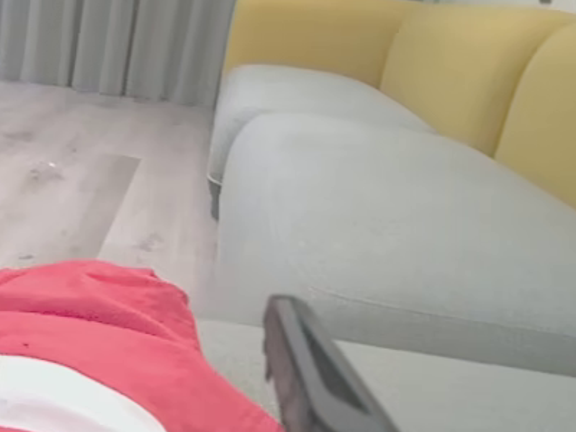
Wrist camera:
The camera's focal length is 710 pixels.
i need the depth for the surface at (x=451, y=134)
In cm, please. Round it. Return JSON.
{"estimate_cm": 201}
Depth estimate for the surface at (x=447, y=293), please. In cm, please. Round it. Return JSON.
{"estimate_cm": 78}
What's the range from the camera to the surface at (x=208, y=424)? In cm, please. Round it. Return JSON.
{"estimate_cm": 28}
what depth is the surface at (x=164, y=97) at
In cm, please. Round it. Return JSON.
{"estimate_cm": 384}
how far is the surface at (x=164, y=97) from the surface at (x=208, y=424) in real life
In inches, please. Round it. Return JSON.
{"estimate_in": 145}
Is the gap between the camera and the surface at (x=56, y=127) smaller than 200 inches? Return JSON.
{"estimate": true}
